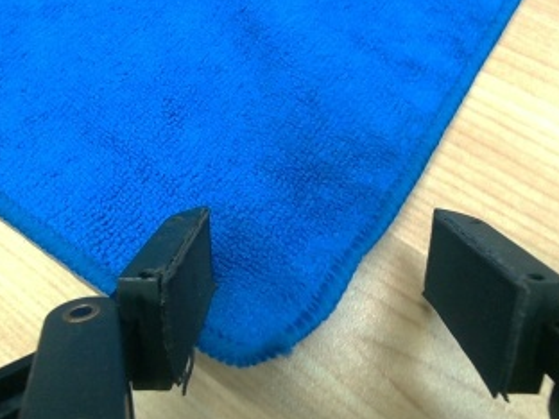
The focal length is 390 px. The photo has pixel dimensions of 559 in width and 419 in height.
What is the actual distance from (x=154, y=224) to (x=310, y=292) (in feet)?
0.17

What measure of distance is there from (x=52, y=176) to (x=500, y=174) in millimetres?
148

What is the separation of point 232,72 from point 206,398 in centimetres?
10.8

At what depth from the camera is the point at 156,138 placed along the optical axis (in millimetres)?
134

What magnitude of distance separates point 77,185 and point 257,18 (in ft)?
0.29

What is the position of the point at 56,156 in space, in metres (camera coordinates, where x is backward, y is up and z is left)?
(-0.132, 0.018, 0.076)

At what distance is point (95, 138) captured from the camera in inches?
5.31

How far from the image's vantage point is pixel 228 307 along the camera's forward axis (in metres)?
0.11

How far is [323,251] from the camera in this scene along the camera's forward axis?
0.384 feet

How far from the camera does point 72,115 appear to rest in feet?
0.45

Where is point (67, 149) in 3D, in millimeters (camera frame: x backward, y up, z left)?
(-134, 21, 73)

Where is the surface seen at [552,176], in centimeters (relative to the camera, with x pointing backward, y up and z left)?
(-12.6, 1.1, -9.0)

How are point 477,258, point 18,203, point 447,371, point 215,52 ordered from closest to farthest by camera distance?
point 477,258 < point 447,371 < point 18,203 < point 215,52

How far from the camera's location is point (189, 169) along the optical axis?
0.13 meters

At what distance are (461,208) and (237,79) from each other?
3.50 inches

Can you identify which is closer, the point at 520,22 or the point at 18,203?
the point at 18,203

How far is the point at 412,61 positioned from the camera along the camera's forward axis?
143 millimetres

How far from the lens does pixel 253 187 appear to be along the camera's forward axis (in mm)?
127

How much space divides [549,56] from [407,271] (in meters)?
0.10

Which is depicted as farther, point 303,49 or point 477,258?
point 303,49

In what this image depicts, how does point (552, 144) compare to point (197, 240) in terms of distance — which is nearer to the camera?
point (197, 240)

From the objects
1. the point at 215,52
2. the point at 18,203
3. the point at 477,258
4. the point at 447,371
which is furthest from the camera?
the point at 215,52

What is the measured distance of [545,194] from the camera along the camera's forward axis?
123 millimetres
